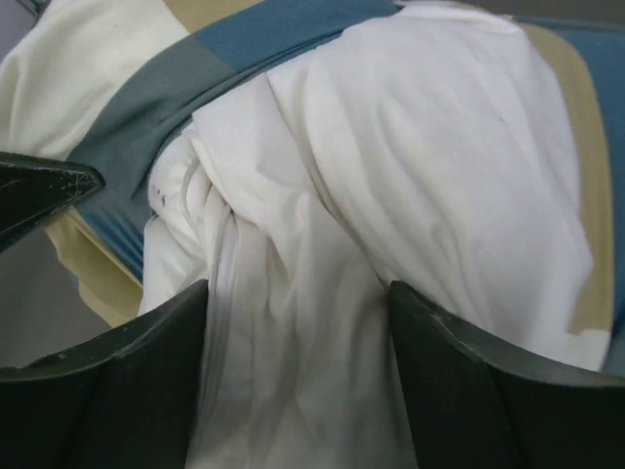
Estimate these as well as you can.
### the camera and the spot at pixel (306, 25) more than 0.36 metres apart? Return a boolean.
False

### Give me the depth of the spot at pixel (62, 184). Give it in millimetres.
208 millimetres

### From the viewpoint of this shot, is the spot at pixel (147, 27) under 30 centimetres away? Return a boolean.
True

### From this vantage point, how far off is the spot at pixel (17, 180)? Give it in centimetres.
19.4 centimetres

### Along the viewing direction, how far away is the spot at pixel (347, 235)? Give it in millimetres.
135 millimetres

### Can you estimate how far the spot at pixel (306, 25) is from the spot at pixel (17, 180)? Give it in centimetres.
16.4 centimetres

